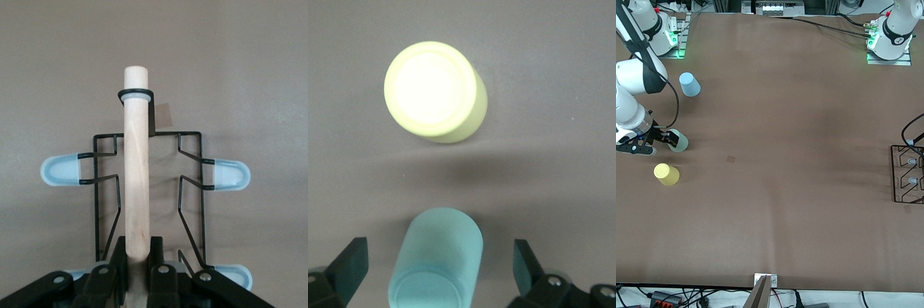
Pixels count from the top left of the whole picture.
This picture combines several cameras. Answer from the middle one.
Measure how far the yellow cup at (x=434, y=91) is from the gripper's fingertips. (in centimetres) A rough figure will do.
Right now, the yellow cup at (x=434, y=91) is 10 cm from the gripper tips.
